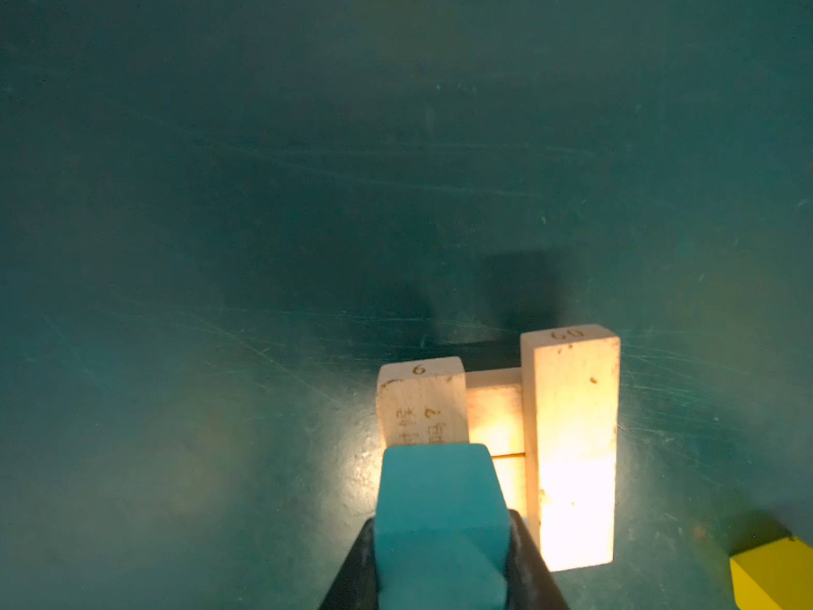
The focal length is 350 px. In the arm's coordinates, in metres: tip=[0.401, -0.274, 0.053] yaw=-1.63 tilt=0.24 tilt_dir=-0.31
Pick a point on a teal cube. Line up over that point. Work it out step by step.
Teal cube: pixel (439, 505)
Where the gripper would land: (433, 532)
Offset right in the picture ≈ 0.000 m
Offset up in the picture ≈ 0.017 m
Picture right, in the arm's axes = (cos(yaw), sin(yaw)) = (cos(-1.63), sin(-1.63)) = (-0.059, -0.998)
Picture up, in the arm's axes = (-sin(yaw), cos(yaw)) = (0.998, -0.059)
Move = offset right · picture right + offset up · picture up = 0.000 · (-0.059, -0.998) + 0.017 · (0.998, -0.059) = (0.017, -0.001) m
Target = tip + move = (0.401, -0.274) + (0.017, -0.001) = (0.418, -0.275) m
Distance to move = √(0.017² + (-0.001)²) = 0.017 m
Lined up already (within 0.02 m)? 0.017 < 0.02, so yes
